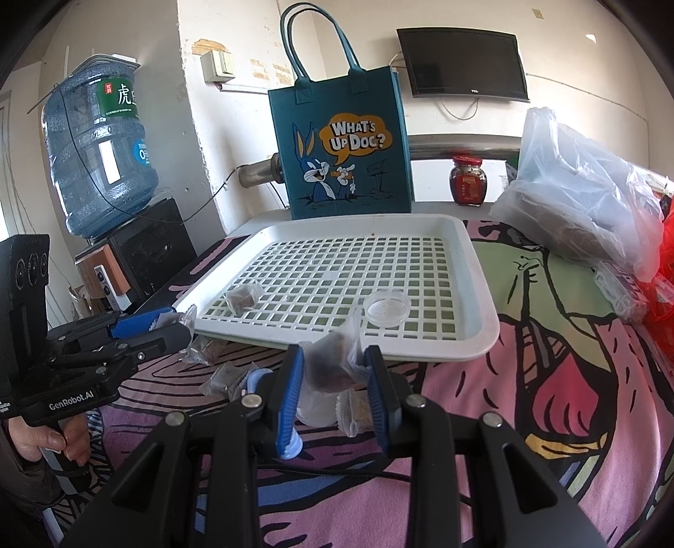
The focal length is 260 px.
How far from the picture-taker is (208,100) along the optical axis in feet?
1.480

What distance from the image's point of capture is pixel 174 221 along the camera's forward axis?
0.509 m

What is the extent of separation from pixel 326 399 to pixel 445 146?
1.752 feet

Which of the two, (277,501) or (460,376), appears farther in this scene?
(460,376)

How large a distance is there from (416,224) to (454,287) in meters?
0.138

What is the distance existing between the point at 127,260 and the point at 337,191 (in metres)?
0.442

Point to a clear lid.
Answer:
(387, 308)

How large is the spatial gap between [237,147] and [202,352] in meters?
0.583

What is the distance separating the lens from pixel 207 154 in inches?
19.21

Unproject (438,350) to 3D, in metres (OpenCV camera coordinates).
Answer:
(0.064, 0.040, 0.147)

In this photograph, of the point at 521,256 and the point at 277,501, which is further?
the point at 521,256

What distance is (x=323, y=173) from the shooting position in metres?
0.485

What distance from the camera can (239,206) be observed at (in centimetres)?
61.6

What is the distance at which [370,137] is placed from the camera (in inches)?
16.58

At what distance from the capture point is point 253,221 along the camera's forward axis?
1.976 feet

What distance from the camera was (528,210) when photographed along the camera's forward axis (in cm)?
28.2

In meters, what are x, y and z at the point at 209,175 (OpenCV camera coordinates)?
(-0.286, -0.250, 0.505)

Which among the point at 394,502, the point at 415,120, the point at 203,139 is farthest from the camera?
the point at 415,120
